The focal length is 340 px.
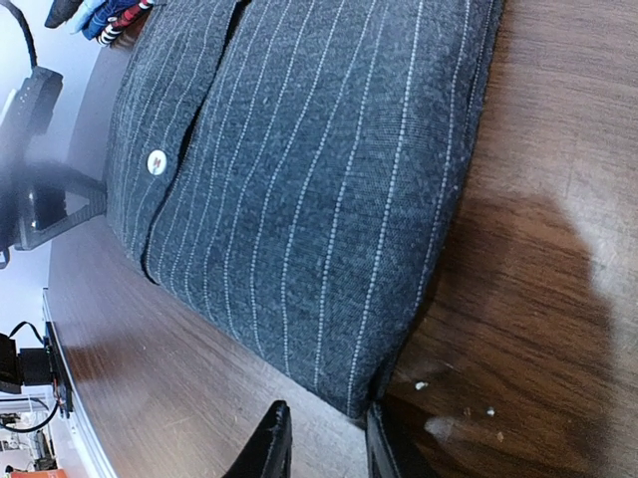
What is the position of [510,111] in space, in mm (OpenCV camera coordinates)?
(51, -34, 78)

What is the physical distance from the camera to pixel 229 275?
4.32 inches

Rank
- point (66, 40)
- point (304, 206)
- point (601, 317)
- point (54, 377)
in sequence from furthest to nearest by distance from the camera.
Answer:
1. point (66, 40)
2. point (54, 377)
3. point (304, 206)
4. point (601, 317)

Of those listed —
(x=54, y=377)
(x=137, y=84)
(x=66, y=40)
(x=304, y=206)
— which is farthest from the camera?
(x=66, y=40)

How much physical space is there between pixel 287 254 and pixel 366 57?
0.059 meters

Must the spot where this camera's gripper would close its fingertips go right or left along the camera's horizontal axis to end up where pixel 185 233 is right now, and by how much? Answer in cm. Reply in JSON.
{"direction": "left", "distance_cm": 5.7}

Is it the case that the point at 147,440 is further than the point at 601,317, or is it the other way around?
the point at 147,440

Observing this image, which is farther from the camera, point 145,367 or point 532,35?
point 145,367

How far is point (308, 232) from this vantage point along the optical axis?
9.1 cm

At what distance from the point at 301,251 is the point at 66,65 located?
25.64 inches

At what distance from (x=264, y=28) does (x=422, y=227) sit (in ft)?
0.306

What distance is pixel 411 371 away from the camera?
0.089 m

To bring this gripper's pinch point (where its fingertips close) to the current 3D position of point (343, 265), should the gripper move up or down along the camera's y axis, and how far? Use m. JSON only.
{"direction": "up", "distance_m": 0.047}

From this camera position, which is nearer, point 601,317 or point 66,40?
point 601,317

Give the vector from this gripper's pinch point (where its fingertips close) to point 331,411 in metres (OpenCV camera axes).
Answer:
(0.001, 0.004, 0.011)

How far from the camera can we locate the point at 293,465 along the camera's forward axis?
11.1 cm

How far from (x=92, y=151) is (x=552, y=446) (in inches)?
17.99

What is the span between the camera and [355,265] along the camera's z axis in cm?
8.3

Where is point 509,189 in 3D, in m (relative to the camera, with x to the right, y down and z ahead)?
(0.048, -0.012, 0.078)

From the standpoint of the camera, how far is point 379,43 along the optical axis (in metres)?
0.080

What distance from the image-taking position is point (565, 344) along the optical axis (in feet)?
0.214

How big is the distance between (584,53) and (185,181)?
0.150 m

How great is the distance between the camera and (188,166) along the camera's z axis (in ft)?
0.437

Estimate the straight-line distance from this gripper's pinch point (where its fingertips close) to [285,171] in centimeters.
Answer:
7.5

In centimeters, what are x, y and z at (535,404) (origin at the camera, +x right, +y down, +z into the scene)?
(5.4, 4.3, 6.7)

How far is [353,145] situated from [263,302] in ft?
0.172

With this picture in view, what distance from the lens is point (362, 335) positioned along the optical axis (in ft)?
0.271
